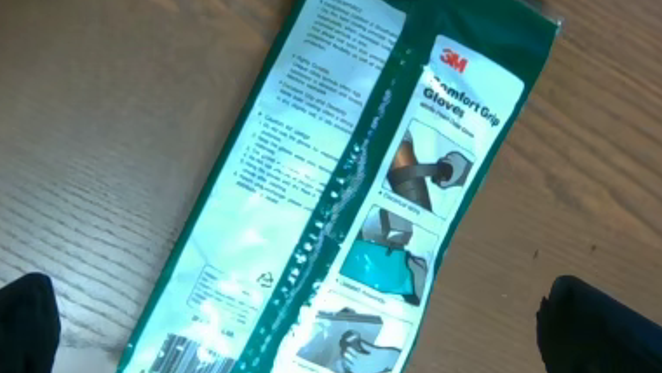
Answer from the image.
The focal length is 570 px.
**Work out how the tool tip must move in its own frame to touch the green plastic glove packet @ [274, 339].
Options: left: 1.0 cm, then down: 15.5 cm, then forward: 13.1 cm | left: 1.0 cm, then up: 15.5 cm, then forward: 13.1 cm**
left: 1.0 cm, then down: 15.5 cm, then forward: 13.1 cm

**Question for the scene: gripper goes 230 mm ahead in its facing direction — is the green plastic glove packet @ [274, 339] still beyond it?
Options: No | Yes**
No

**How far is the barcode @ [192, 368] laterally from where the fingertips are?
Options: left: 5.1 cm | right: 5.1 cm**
left: 5.1 cm

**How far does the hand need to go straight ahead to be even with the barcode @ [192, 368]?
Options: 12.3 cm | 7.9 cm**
12.3 cm

